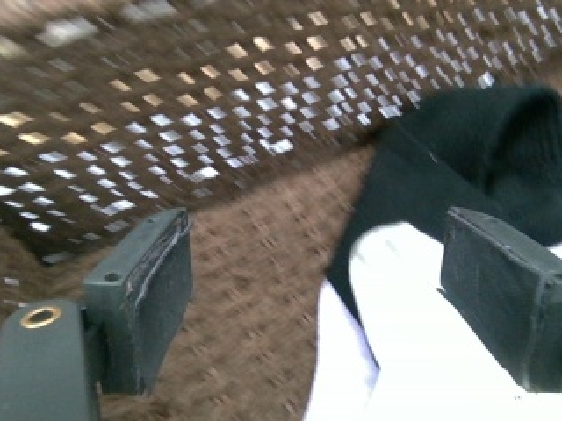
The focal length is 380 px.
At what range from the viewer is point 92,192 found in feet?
0.595

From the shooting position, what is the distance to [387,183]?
0.190 m

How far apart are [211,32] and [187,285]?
0.100 meters

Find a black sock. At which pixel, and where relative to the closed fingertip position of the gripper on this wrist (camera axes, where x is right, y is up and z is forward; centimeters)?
(511, 149), offset (10.6, 3.8, 7.6)

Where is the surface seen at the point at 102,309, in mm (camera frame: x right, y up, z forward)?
(-31, -17, 65)

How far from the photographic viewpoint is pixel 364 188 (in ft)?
0.637

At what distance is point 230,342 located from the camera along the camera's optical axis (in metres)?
0.174

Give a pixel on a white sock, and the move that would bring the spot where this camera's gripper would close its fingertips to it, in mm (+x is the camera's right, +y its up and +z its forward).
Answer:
(424, 349), offset (50, -50, 42)

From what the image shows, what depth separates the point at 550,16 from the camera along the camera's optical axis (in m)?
0.236

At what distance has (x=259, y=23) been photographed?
0.153m

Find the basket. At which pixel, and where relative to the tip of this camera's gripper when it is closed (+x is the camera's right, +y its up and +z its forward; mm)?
[169, 97], offset (-56, 56, 47)

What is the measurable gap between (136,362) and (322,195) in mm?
160

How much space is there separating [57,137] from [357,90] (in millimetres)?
150

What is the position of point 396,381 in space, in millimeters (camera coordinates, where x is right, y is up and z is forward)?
(46, -69, 154)

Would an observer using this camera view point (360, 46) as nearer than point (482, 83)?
Yes

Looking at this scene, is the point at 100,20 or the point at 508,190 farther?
the point at 508,190

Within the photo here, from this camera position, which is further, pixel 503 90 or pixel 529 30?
pixel 529 30

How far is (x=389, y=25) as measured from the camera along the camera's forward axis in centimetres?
18.5

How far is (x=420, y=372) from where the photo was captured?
15.3 cm

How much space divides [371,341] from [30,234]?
164 millimetres
